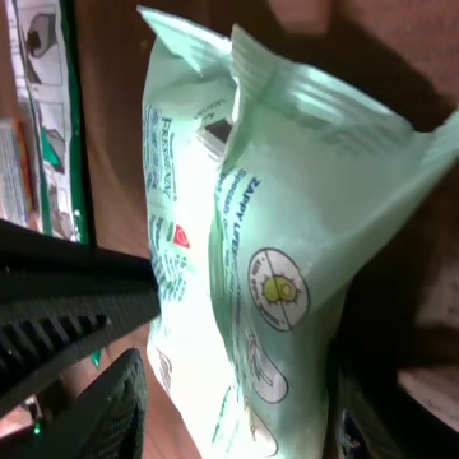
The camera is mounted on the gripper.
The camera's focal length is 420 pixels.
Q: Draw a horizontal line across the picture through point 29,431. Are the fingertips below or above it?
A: In the picture, the fingertips are above point 29,431.
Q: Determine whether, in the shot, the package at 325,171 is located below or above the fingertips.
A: The package at 325,171 appears above the fingertips in the shot.
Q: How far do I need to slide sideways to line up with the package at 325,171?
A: Something like 0.015 m right.
